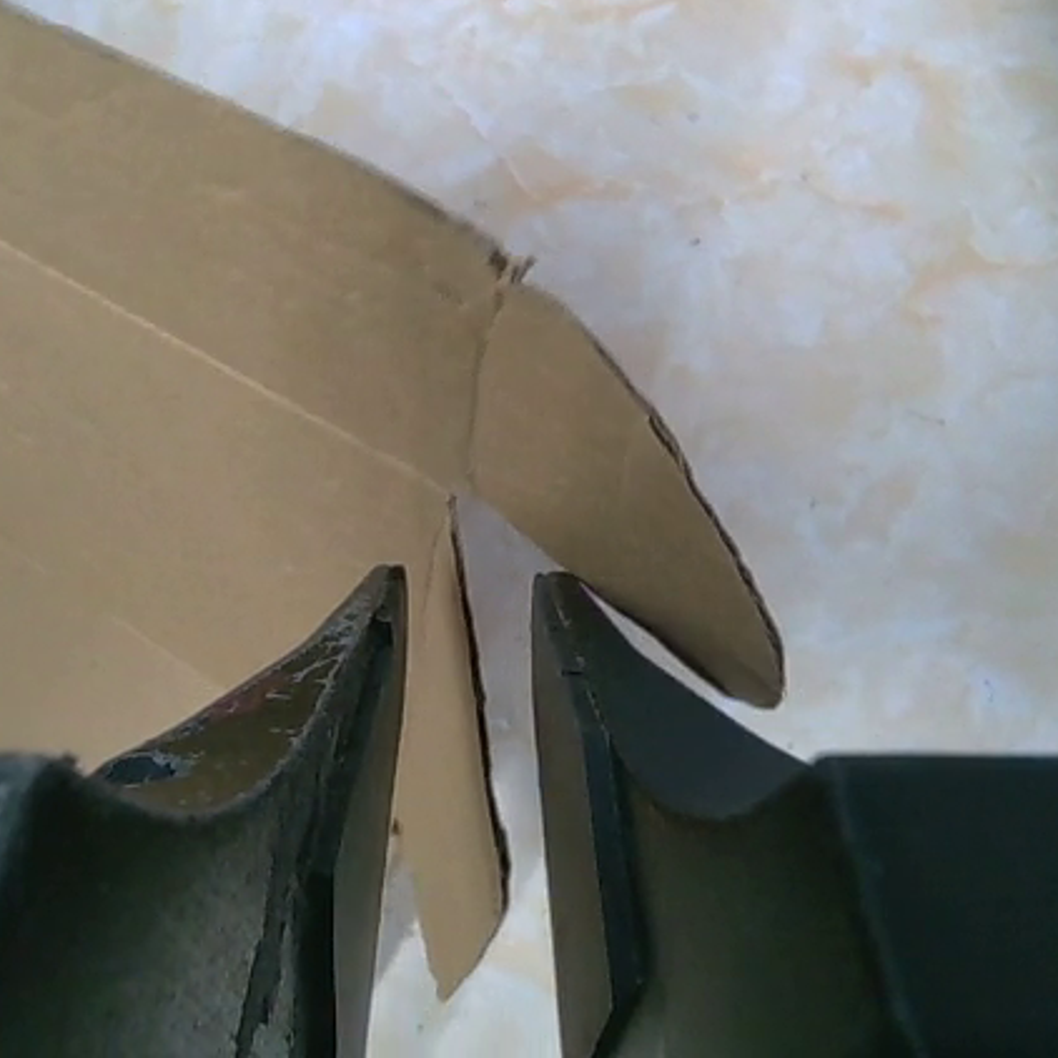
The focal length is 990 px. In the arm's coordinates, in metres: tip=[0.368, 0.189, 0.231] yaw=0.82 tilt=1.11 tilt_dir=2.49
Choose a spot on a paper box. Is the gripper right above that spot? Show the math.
Paper box: pixel (179, 374)
Going straight down, the gripper lands at: (477, 605)
Offset right in the image ≈ -0.052 m
Offset up in the image ≈ 0.040 m
Image right, in the arm's axes = (cos(yaw), sin(yaw)) = (cos(0.82), sin(0.82)) = (0.682, 0.731)
Image up, in the arm's axes = (-sin(yaw), cos(yaw)) = (-0.731, 0.682)
Move = offset right × image right + offset up × image up = -0.052 × (0.682, 0.731) + 0.040 × (-0.731, 0.682) = (-0.065, -0.011) m
Goal = tip + move = (0.368, 0.189) + (-0.065, -0.011) = (0.303, 0.178) m
Length of the move = √((-0.065)² + (-0.011)²) = 0.066 m
Lined up (within 0.02 m)? 0.066 ≥ 0.02, so no
